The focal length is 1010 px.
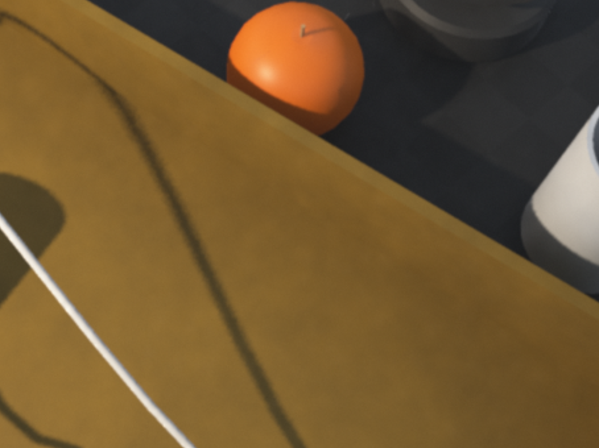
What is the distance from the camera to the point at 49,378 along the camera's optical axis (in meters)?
0.56

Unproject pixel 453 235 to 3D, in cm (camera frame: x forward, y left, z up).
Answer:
(54.6, -8.1, -0.6)

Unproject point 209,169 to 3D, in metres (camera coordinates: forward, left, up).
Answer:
(0.625, 0.056, 0.034)

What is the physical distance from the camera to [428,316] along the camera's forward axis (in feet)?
1.97

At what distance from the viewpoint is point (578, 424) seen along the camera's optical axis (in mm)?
586

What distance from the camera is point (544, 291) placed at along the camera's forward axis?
1.777 feet

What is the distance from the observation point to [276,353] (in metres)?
0.58

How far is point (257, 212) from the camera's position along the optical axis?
617 millimetres

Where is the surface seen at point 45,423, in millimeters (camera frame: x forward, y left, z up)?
(554, 140, -110)

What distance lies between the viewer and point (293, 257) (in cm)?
60.8

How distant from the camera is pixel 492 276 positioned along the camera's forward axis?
55.9cm

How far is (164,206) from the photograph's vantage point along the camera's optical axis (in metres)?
0.61
